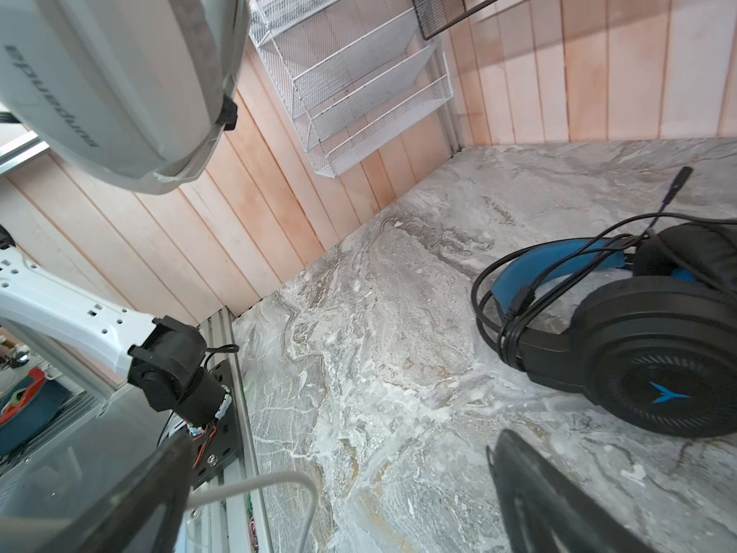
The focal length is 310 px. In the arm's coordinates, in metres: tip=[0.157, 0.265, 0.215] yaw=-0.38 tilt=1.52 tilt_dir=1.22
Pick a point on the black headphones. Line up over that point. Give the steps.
Black headphones: pixel (677, 344)
Spot straight below the gripper: below the picture
Offset right in the picture ≈ 0.160 m
Offset up in the picture ≈ 0.076 m
Picture right, in the arm's axes = (cos(yaw), sin(yaw)) = (cos(-0.38), sin(-0.38)) = (0.929, -0.371)
Picture up, in the arm's axes = (-sin(yaw), cos(yaw)) = (0.371, 0.929)
Move = offset right × picture right + offset up × picture up = 0.160 × (0.929, -0.371) + 0.076 × (0.371, 0.929) = (0.177, 0.011) m
Goal = tip + move = (0.157, 0.265) + (0.177, 0.011) = (0.334, 0.276) m
Distance to move = √(0.177² + 0.011²) = 0.177 m
Lined up to begin with (within 0.02 m)? 0.177 ≥ 0.02, so no
